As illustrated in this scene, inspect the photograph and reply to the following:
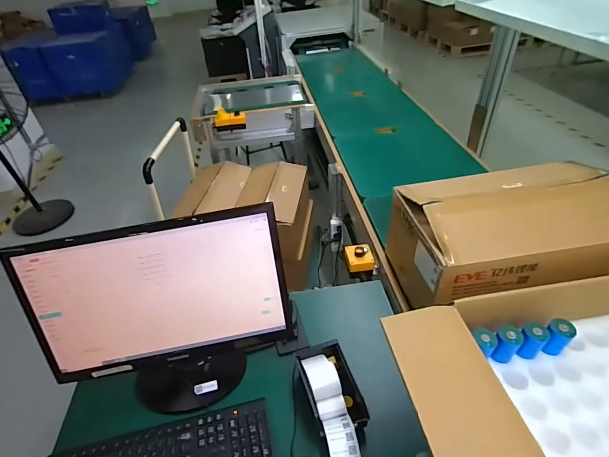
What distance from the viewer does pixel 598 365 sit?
67.2 cm

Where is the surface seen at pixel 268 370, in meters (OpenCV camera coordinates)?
(-0.086, 0.333, 0.827)

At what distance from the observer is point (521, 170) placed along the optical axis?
0.95 meters

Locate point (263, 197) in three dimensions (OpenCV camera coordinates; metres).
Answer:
(-0.197, -0.147, 1.643)

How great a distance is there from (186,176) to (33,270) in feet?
4.12

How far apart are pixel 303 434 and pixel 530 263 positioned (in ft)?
1.91

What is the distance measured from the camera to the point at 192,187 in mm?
1877

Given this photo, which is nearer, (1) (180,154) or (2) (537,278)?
(2) (537,278)

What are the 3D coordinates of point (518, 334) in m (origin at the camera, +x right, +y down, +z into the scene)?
(0.378, 0.187, 0.646)

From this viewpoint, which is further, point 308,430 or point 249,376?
point 249,376

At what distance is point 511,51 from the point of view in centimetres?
124.4

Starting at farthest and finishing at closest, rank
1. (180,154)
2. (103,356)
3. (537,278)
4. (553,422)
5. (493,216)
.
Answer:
(180,154) > (537,278) > (493,216) > (103,356) > (553,422)

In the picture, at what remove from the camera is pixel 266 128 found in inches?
78.04

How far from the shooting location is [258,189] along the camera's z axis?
5.564 feet

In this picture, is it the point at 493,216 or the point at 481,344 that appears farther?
the point at 493,216

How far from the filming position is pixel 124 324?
72.0cm

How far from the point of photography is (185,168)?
180.7cm

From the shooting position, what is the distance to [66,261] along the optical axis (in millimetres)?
648

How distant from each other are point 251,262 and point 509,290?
0.55 meters

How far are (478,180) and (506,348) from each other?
43.5cm

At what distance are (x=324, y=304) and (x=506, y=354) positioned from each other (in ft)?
1.53

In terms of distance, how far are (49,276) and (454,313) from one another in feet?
2.43

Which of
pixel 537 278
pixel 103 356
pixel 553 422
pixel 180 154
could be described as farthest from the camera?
pixel 180 154
